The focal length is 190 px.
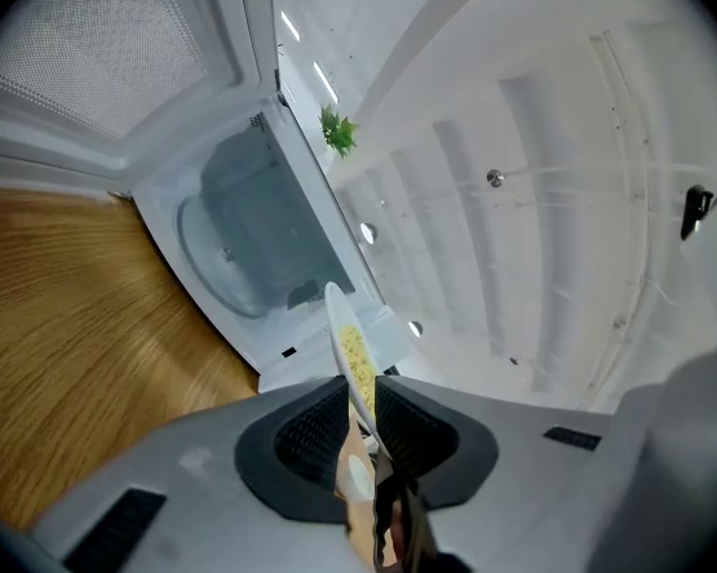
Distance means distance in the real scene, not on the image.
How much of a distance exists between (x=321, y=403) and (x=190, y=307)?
0.907 ft

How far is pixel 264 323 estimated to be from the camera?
0.31 meters

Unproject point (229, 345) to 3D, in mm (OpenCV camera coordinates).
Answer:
(-213, 98, 281)

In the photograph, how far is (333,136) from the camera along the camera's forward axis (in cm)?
27.5

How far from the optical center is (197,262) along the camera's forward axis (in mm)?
220

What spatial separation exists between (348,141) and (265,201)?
253 mm

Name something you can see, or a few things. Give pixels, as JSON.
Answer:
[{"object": "plate", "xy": [352, 352]}]

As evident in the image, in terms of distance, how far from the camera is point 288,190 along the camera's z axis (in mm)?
423

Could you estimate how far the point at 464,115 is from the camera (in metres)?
1.98

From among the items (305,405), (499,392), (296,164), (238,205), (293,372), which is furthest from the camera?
(499,392)

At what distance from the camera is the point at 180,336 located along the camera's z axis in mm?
192

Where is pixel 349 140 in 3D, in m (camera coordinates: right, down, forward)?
(-0.015, -0.241, 0.274)

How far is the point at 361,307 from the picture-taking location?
0.30 m

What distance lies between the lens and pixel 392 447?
3.73 inches

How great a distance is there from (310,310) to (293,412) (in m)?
0.24

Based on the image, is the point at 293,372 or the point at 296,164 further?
the point at 293,372

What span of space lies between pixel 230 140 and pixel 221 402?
35.6 centimetres

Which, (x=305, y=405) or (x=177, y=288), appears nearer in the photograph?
(x=305, y=405)
